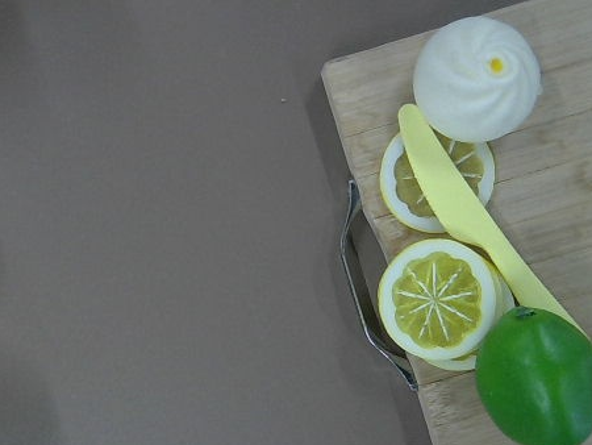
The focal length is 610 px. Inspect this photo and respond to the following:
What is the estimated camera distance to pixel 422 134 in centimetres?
31.3

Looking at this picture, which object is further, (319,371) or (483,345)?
(319,371)

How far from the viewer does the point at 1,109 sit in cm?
33.3

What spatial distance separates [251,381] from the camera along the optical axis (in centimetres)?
33.4

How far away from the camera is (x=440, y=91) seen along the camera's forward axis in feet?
0.954

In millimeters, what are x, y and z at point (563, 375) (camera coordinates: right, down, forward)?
(117, 67, 272)

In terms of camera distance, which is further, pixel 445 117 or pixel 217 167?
pixel 217 167

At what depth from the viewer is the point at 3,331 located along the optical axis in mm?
332

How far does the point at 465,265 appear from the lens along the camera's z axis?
304 millimetres

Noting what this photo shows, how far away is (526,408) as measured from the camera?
0.276 m

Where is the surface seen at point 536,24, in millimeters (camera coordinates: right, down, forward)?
(124, -103, 323)

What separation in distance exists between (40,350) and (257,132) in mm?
170

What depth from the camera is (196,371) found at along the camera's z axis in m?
0.333

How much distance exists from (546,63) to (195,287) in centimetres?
22.0

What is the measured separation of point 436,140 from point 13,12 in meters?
0.240

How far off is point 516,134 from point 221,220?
162mm

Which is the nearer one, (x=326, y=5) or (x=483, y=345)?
(x=483, y=345)

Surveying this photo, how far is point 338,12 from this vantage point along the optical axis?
336 mm

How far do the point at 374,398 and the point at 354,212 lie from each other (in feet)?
0.335

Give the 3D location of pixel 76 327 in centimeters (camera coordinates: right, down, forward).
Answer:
(-12.1, 5.8, 33.2)

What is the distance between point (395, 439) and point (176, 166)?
191 millimetres
